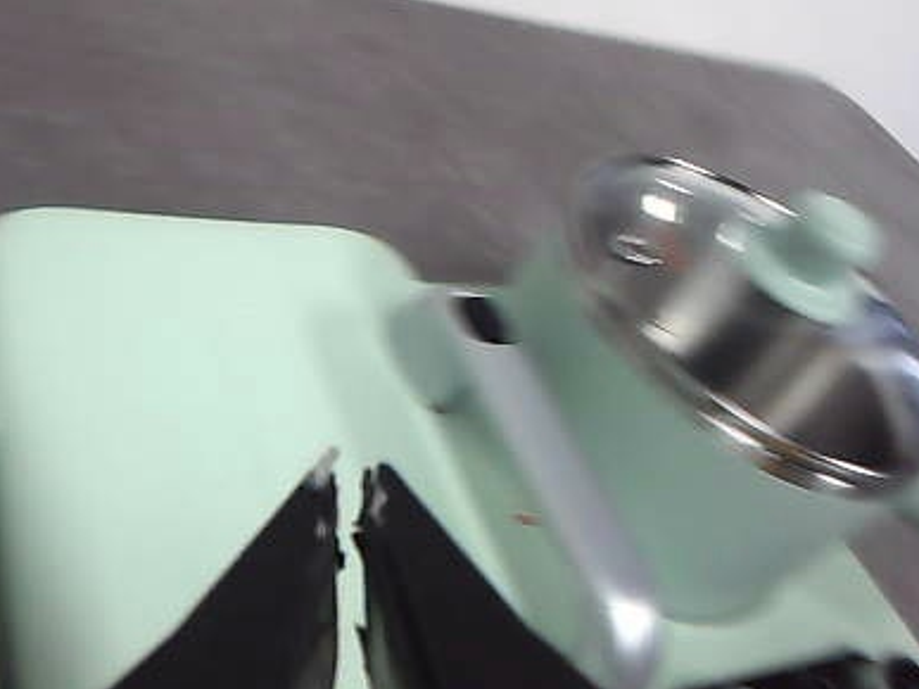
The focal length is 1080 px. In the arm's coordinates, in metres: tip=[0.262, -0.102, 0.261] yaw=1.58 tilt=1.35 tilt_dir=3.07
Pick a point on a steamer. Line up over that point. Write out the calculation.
Steamer: at (689, 433)
Where the gripper would land: below the picture
Gap right in the picture ≈ 0.149 m
Gap up in the picture ≈ 0.162 m
Picture right, in the arm's axes = (cos(yaw), sin(yaw)) = (cos(1.58), sin(1.58)) = (-0.009, 1.000)
Picture up, in the arm's axes = (-sin(yaw), cos(yaw)) = (-1.000, -0.009)
Move = gap right · picture right + gap up · picture up = 0.149 · (-0.009, 1.000) + 0.162 · (-1.000, -0.009) = (-0.163, 0.148) m
New position = tip + move = (0.262, -0.102) + (-0.163, 0.148) = (0.099, 0.046) m
Distance to move = √((-0.163)² + 0.148²) = 0.220 m
Lined up before moving (within 0.02 m)? 0.220 ≥ 0.02, so no
